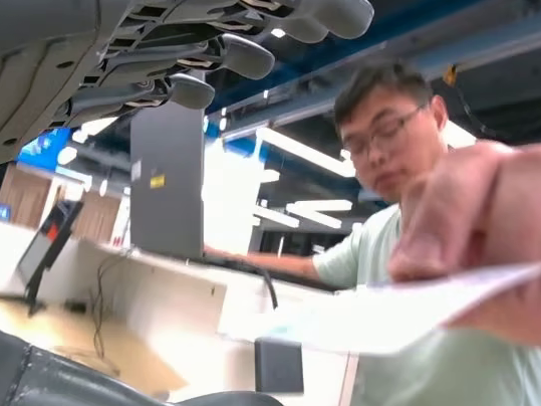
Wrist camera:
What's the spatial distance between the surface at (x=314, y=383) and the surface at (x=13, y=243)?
1.351 m.
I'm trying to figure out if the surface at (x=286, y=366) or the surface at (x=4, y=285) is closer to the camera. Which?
The surface at (x=286, y=366).
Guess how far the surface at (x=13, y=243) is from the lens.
1.483 m.
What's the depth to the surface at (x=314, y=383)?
0.528 m.
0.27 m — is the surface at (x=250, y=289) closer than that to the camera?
No.
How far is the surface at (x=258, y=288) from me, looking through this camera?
0.489 m.
